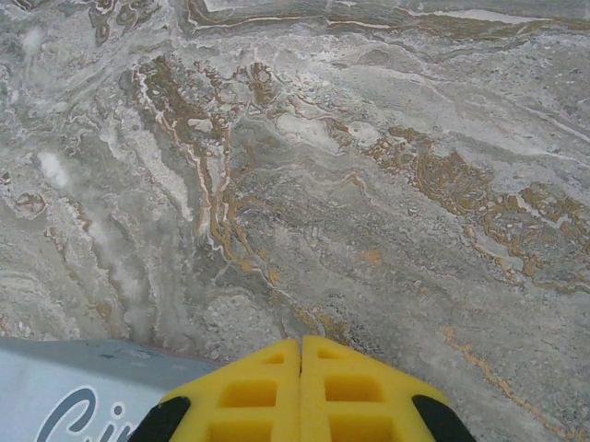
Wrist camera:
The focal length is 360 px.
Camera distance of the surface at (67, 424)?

9.6cm

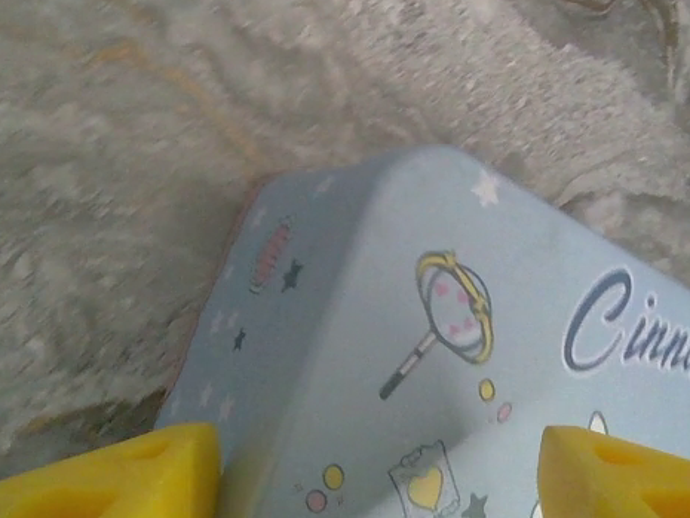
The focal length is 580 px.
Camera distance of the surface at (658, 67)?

22.6cm

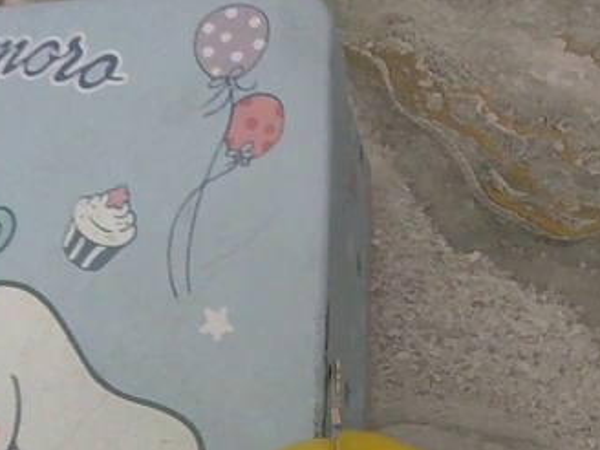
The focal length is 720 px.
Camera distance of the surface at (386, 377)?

18.7cm

